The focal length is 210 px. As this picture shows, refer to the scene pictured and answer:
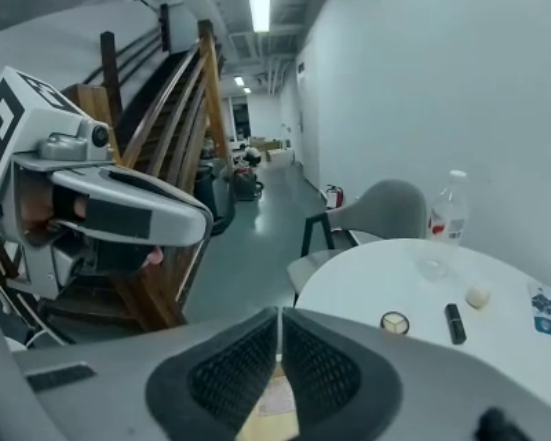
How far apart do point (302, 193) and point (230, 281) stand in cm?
186.7

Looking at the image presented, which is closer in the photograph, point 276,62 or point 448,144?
point 448,144

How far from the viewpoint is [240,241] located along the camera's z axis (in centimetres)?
203.5

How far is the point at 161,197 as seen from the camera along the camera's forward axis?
12.8cm

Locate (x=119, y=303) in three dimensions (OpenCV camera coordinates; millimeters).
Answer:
(-1047, 571, 1178)

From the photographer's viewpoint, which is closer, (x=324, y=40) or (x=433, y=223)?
(x=433, y=223)

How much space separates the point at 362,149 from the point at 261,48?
10.545 feet

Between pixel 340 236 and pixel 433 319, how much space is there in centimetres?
172.4

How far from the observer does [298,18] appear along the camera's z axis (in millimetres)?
2137

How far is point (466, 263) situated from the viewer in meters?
0.393

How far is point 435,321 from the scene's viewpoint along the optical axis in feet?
0.979

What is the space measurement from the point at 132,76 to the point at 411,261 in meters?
3.995

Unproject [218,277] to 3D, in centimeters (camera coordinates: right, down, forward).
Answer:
(-45.2, 45.5, 160.5)

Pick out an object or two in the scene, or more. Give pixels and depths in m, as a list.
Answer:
- compact (394, 323): 0.301 m
- black tube (453, 325): 0.268 m

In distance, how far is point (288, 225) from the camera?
2.256 m

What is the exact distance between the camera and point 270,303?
1349mm

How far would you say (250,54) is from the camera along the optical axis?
129.18 inches

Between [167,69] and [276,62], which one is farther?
[276,62]
